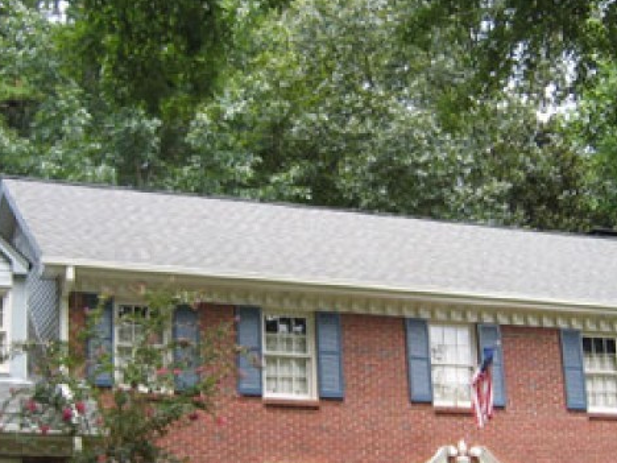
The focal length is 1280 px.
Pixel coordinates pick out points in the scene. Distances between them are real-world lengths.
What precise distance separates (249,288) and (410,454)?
3.66 m

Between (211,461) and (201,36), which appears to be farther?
(211,461)

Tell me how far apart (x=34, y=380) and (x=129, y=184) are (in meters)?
16.1

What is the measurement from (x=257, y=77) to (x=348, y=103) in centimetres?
250

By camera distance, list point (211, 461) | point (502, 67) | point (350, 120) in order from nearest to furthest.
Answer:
point (502, 67) → point (211, 461) → point (350, 120)

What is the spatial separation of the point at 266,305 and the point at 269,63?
16320 mm

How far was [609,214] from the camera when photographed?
110 feet

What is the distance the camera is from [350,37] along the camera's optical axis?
35995 millimetres

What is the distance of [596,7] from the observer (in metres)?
15.7

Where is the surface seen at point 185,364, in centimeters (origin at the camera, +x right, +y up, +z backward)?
(-156, -169, -1616)

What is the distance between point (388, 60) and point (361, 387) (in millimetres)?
17327

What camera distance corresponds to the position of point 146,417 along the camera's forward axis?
15.5 meters

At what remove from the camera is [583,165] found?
34887 mm

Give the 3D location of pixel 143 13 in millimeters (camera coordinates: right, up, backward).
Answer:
(-1978, 2601, -15513)

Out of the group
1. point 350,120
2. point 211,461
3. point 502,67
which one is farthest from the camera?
point 350,120

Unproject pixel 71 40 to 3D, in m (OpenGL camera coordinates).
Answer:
(-2.93, 2.36, -16.07)

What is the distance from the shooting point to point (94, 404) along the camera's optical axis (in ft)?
57.2

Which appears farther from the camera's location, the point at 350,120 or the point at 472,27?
the point at 350,120

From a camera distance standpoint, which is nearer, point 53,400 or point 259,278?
point 53,400

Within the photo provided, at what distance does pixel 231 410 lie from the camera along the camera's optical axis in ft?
60.8

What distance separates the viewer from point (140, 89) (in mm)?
15638

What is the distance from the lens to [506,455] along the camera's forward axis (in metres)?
20.3

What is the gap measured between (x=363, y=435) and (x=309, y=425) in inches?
35.5
